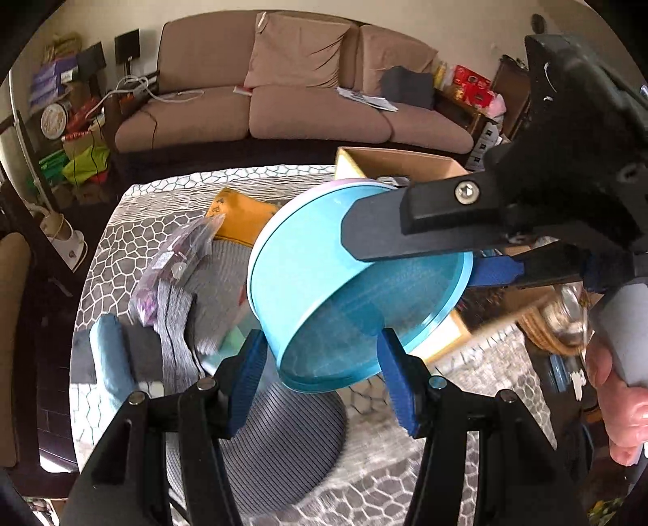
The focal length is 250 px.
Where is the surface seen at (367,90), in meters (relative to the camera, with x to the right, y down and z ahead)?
(0.264, -1.093, 1.215)

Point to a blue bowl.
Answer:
(324, 279)

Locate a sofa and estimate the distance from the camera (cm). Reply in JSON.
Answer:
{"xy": [284, 101], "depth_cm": 88.7}

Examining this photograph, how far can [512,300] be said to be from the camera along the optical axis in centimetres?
34.2

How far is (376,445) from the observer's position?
24.7 cm

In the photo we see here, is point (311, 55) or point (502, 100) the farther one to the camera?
point (502, 100)

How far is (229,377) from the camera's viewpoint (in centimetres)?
7.7

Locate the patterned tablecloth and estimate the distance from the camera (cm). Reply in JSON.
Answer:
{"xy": [365, 478], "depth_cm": 21.9}

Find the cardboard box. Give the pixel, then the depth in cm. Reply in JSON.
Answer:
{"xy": [405, 162], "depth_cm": 42.2}

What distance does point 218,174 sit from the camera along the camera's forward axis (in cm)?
50.2

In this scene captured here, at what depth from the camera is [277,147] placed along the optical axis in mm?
947

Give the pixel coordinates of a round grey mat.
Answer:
(284,437)

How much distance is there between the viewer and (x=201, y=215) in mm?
417

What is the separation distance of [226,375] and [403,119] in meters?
1.288

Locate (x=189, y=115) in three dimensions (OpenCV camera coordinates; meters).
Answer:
(-0.538, -0.621, 0.753)

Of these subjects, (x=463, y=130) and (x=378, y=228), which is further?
(x=463, y=130)

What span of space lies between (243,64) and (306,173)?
3.480 ft

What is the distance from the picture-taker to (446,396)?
6.5 cm

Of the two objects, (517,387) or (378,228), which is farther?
(517,387)

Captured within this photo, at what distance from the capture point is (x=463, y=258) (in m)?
0.114

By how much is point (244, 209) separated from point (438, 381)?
1.245 feet

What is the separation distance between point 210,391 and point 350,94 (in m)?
1.395
